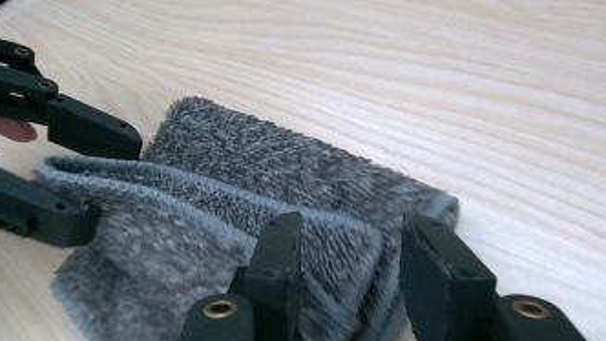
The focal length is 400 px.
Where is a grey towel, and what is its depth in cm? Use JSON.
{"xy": [230, 172], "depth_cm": 18.3}
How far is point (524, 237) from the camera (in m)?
0.162
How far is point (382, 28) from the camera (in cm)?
25.2
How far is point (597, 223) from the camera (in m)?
0.159
